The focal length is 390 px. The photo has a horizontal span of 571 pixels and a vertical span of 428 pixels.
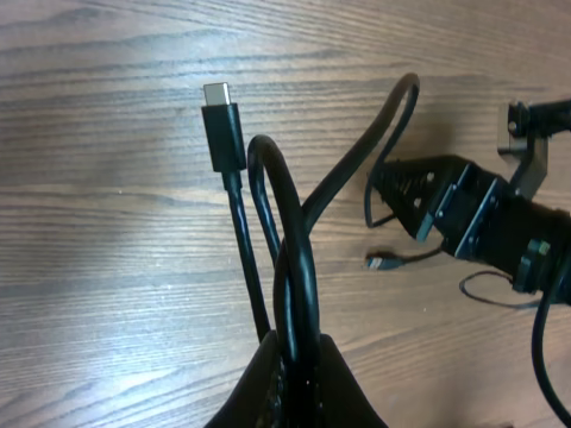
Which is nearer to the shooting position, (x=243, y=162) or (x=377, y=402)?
(x=243, y=162)

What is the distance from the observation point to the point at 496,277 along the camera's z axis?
46.9 cm

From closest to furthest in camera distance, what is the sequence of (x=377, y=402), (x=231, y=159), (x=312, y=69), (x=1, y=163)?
(x=231, y=159) → (x=1, y=163) → (x=312, y=69) → (x=377, y=402)

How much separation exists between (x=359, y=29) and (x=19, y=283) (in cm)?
33.0

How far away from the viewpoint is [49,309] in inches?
11.67

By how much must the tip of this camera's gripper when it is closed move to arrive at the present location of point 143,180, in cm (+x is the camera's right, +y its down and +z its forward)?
(-11.0, -5.9, 20.0)

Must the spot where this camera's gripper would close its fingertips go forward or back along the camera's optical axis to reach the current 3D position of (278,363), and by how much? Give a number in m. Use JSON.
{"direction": "back", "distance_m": 0.018}

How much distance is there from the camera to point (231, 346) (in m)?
0.36

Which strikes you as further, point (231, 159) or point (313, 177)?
point (313, 177)

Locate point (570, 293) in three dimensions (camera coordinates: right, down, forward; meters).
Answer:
(0.182, 0.051, 0.236)

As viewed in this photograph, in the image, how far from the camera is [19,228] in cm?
27.6

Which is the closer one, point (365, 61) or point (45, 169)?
point (45, 169)

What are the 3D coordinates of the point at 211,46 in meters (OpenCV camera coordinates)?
(-0.055, -0.124, 0.288)

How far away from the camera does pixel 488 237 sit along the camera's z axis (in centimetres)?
26.8

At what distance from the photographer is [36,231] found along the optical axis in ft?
0.92

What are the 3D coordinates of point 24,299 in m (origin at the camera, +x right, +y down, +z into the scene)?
(-0.189, 0.062, 0.288)

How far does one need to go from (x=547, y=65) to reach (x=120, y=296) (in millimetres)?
490

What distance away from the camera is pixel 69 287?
11.70 inches

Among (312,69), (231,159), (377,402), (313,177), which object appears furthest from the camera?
(377,402)

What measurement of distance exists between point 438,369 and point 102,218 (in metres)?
0.42

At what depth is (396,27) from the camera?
13.25 inches

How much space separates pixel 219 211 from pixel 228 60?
118mm

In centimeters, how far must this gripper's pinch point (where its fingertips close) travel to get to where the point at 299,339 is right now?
1.3

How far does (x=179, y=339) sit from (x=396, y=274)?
22.7 centimetres

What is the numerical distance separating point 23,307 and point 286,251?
283mm

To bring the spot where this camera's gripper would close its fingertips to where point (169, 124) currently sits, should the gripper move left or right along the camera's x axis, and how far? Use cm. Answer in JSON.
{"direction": "left", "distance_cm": 9.0}

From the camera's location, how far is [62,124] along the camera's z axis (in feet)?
0.88
